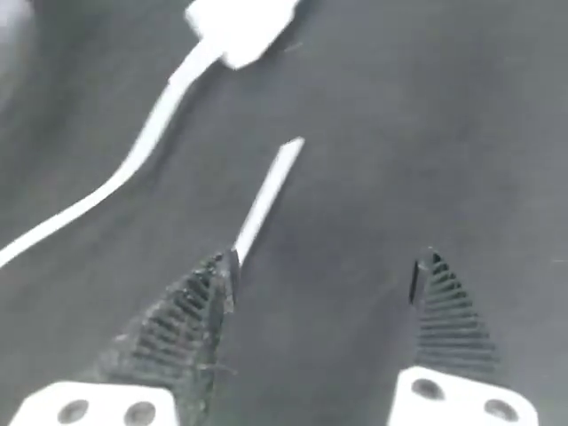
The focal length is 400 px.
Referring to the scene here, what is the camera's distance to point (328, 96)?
15.9 cm

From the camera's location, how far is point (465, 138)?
0.176 meters

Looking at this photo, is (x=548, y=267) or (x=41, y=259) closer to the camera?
(x=41, y=259)

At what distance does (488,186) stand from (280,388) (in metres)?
0.130

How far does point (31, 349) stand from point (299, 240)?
0.110 meters

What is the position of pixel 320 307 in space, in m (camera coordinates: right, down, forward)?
(0.018, 0.043, 0.176)

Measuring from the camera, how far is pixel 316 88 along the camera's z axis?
0.157 m

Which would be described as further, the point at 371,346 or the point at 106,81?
the point at 371,346

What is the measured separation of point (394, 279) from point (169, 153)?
0.362 ft

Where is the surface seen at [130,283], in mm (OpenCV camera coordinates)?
(-57, 28, 153)

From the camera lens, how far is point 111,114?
0.141 metres

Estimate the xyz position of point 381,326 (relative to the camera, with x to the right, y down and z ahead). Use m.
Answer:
(0.047, 0.054, 0.185)

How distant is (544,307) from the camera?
20.9 cm

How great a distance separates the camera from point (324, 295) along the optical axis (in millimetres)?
175

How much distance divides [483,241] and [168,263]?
0.465 feet

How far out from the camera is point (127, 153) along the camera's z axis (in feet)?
0.470

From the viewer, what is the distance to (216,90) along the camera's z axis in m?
0.148

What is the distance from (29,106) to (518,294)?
0.227 meters

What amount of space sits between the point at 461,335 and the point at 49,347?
145 millimetres

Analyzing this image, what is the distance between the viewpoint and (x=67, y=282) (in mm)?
149

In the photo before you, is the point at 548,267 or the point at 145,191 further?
the point at 548,267
